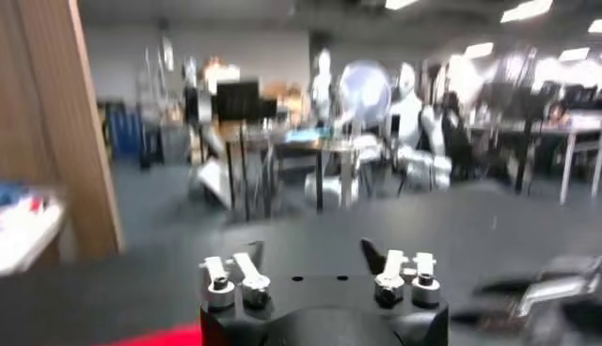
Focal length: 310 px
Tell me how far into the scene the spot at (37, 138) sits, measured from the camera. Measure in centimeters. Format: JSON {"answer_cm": 112.9}
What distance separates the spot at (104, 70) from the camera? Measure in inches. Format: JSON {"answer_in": 239.8}
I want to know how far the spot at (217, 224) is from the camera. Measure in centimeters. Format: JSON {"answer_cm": 282.1}
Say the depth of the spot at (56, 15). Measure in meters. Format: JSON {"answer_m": 0.842}
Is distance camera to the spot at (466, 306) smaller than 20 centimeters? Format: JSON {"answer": false}
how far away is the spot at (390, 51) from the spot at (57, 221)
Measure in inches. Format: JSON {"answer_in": 250.7}
